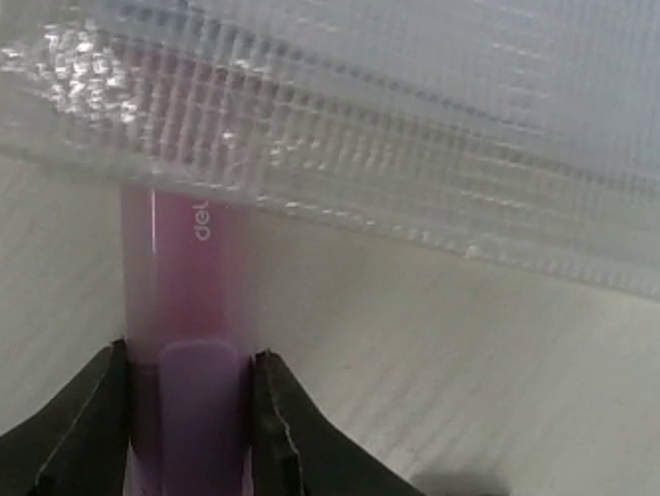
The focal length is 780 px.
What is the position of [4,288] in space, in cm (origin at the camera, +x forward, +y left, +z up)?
(13.9, 6.1, -0.8)

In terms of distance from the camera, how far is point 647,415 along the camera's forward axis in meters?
0.17

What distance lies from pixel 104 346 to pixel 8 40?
0.06 meters

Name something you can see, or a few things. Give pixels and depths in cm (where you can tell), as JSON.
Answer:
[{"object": "clear mesh pouch", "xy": [482, 34]}, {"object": "pink marker pen", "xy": [181, 252], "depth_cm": 12.9}]

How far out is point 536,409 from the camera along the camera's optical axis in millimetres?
166

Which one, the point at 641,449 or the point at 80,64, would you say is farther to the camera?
the point at 641,449

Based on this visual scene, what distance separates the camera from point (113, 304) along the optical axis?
0.14 m

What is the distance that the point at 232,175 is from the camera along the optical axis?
5.80 inches

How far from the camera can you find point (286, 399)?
0.12m

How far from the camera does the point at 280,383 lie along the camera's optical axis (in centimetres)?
12.3

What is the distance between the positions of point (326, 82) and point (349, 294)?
1.62 inches

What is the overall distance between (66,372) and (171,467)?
0.03m

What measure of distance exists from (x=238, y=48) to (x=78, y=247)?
4.8cm

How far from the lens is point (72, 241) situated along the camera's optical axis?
141 mm

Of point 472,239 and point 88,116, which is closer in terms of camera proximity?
point 88,116

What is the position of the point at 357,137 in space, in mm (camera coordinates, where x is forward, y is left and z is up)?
(152, -5, 21)

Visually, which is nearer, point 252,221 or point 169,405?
point 169,405

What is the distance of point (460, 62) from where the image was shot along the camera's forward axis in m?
0.16
